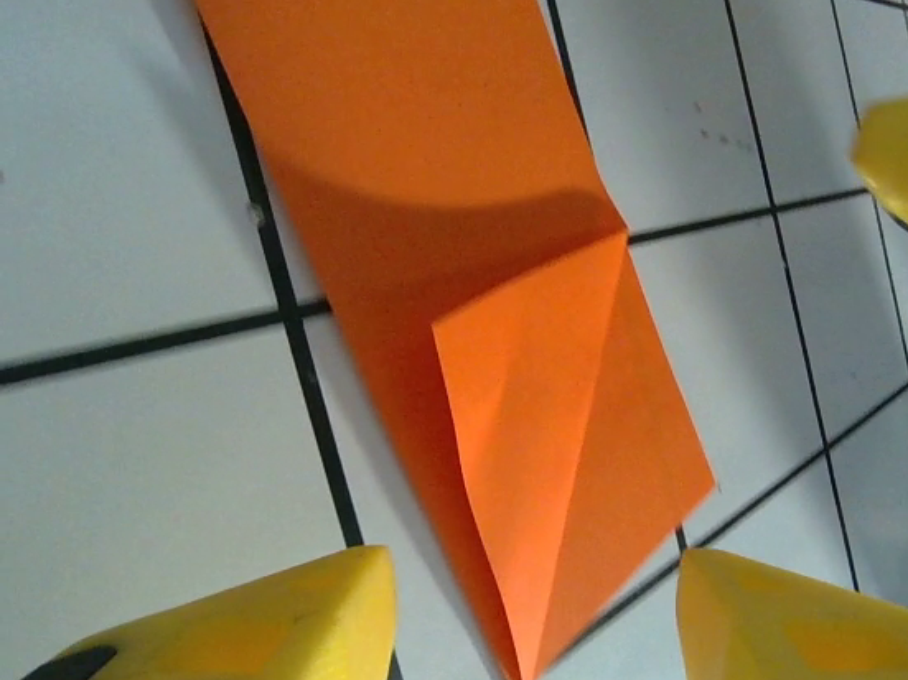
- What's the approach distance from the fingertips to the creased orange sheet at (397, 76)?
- 9.7 centimetres in the pointing direction.
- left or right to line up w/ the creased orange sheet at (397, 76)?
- The creased orange sheet at (397, 76)? left.
